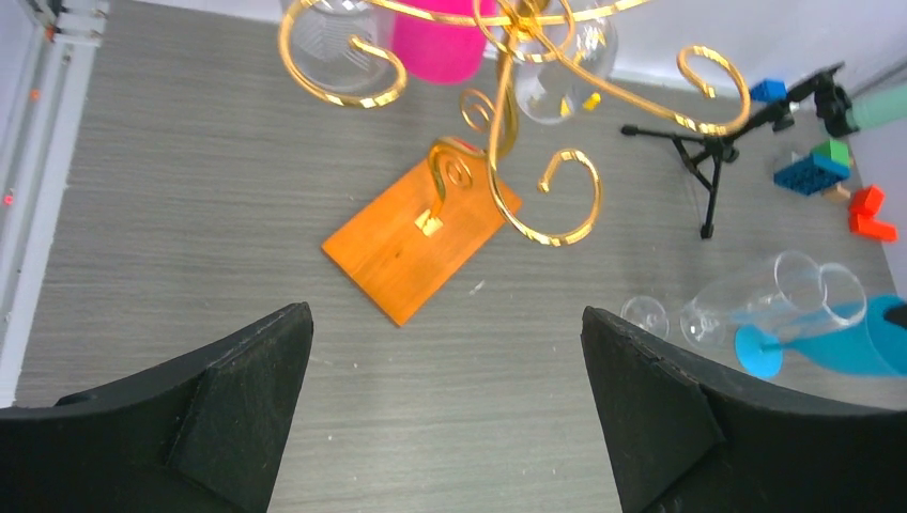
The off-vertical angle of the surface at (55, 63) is 84 degrees.
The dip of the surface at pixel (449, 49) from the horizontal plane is 84 degrees.
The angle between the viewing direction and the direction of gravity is 23 degrees.
